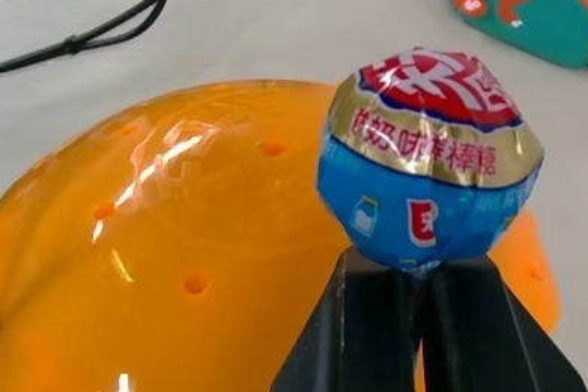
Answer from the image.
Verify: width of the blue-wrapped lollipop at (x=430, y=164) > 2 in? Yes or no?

no

